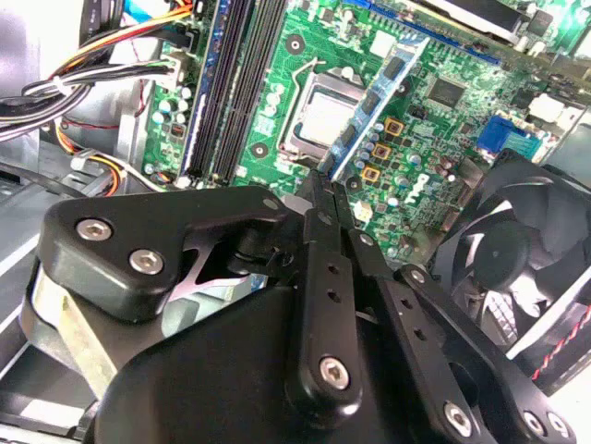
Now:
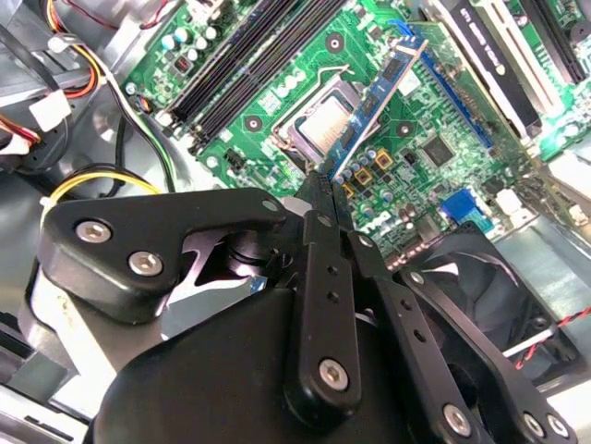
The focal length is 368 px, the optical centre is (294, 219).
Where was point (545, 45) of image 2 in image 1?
out of view
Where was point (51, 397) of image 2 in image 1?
hidden
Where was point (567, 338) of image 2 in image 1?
out of view
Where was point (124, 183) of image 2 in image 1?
hidden
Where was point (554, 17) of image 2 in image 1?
out of view
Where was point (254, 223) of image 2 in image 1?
on the gripper
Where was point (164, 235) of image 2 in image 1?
on the gripper
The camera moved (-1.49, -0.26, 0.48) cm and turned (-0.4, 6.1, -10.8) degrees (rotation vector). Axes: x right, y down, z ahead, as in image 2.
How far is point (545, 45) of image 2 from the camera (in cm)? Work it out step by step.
In image 1: out of view, so can't triangulate
Estimated depth ≈ 22.4 cm
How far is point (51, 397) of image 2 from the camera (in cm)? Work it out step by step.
In image 1: hidden, so can't triangulate
Estimated depth ≈ 18.5 cm
